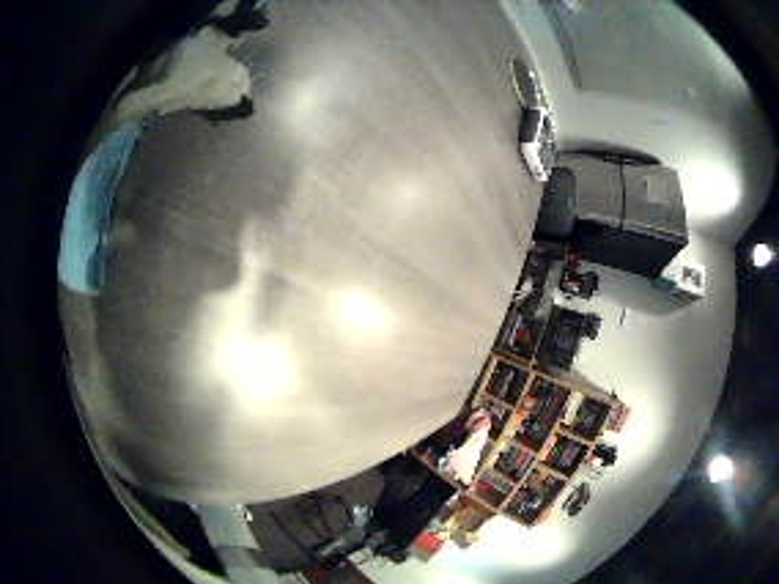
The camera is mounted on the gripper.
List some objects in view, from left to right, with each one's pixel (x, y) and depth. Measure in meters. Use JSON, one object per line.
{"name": "brown wooden cabinet", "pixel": [547, 426], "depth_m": 1.528}
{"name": "black office chair", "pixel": [555, 220], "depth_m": 1.094}

